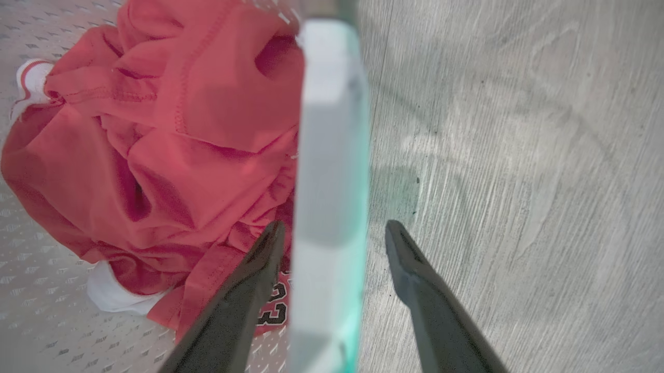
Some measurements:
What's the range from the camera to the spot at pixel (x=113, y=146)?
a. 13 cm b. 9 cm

a.

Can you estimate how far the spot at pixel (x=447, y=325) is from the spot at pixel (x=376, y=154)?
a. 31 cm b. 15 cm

b.

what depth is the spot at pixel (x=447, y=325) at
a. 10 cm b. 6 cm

b.

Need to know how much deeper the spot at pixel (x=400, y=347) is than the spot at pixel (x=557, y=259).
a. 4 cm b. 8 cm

a.

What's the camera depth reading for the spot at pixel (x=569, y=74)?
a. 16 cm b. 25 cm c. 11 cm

a.

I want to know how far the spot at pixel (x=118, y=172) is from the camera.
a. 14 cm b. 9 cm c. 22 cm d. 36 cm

a.

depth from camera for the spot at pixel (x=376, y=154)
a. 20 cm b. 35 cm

a.

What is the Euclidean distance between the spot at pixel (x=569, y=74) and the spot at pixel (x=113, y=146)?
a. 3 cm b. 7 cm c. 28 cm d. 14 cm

c.

